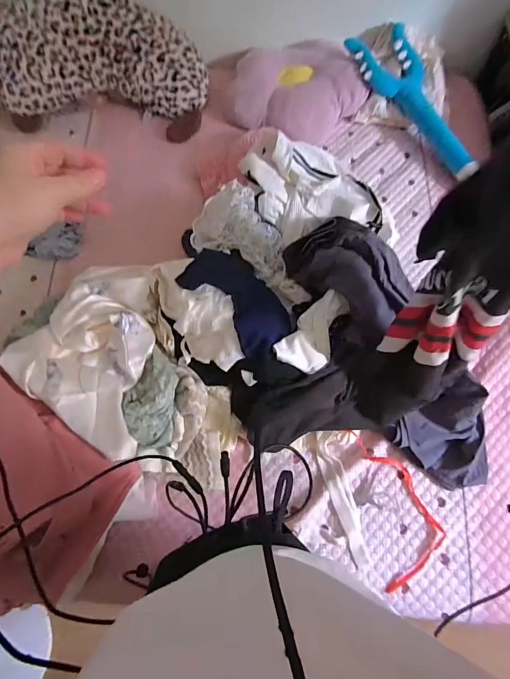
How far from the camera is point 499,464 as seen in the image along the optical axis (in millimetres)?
747

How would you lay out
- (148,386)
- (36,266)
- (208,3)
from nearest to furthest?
1. (148,386)
2. (36,266)
3. (208,3)

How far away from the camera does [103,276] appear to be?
87.9 cm

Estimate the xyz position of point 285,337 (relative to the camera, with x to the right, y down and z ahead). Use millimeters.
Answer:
(62, -4, 739)

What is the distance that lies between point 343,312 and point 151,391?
1.496 feet

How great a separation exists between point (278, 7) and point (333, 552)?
69.88 inches

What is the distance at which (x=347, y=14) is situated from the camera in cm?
131.3

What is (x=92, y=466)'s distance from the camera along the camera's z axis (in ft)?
2.036

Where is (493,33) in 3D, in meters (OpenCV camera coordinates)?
(0.727, -0.933, 1.092)

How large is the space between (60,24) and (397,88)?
96.1cm

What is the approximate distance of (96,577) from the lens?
68.8 cm

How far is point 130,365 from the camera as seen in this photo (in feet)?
2.353

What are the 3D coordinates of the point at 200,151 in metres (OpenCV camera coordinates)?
(-0.158, -0.550, 1.050)

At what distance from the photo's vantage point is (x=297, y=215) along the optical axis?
912 mm

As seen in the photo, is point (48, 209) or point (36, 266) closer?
point (48, 209)

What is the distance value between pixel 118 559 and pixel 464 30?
1.739 metres

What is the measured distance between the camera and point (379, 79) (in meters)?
1.044

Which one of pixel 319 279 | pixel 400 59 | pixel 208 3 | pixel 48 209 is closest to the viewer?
pixel 48 209

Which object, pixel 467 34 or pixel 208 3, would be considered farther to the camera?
pixel 208 3

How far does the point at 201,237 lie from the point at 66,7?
0.767m

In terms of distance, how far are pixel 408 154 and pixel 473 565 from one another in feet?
3.416

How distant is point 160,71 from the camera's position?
3.460ft

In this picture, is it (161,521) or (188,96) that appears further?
(188,96)
